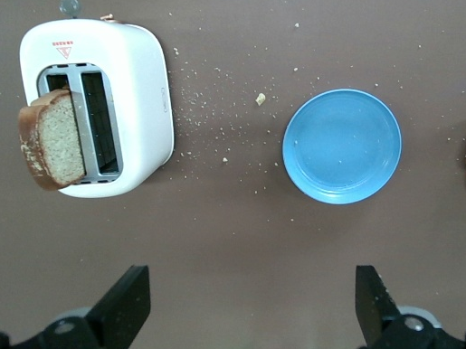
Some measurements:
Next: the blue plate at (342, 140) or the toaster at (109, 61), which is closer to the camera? toaster
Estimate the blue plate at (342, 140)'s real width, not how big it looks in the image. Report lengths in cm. 19.8
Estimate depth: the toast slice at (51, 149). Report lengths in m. 0.379
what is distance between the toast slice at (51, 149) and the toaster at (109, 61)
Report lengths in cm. 11.8
